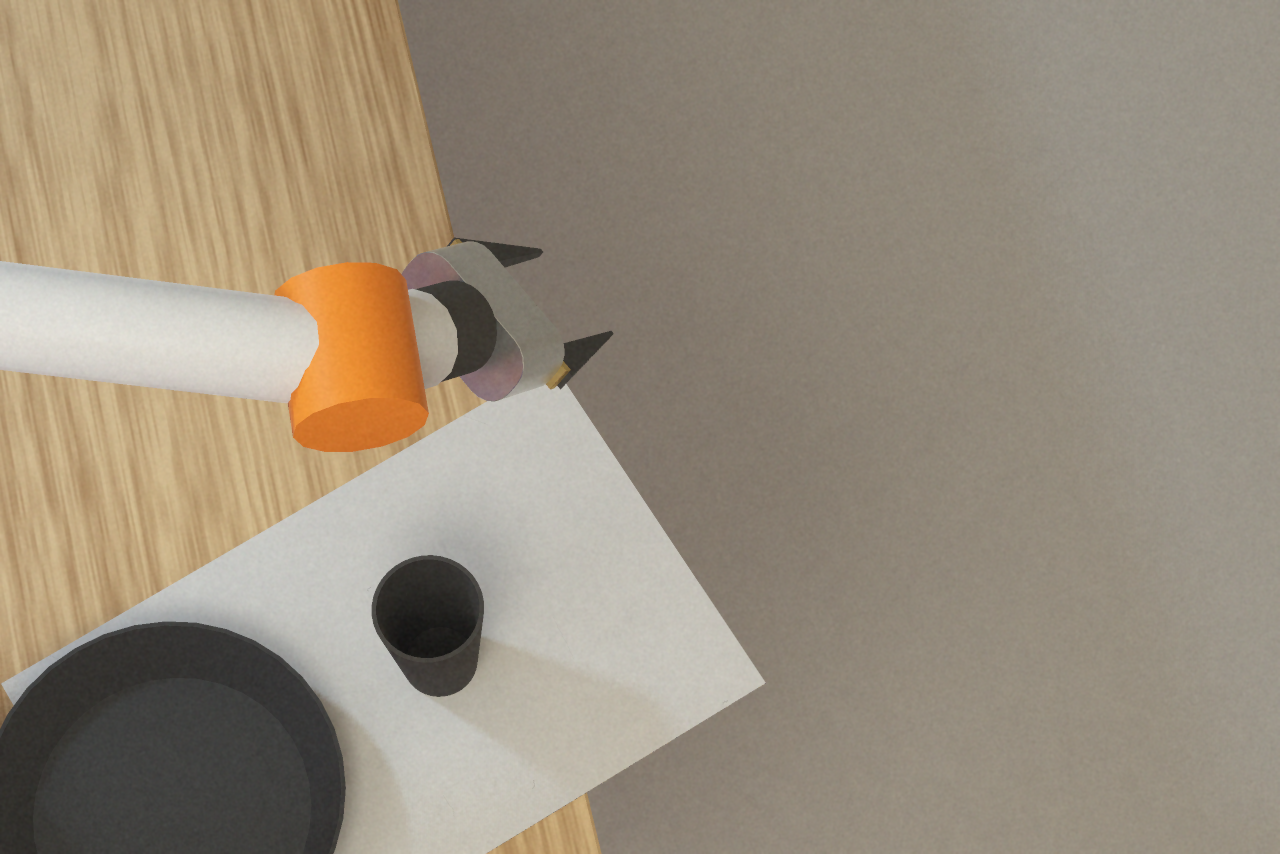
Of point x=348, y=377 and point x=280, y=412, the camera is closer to point x=348, y=377.
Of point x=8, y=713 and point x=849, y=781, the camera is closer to point x=8, y=713.
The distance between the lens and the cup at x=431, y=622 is 2.25 metres.
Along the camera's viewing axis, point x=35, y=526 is 2.29 metres out.
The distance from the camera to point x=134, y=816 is 2.21 metres.
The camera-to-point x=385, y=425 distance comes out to 1.98 metres.
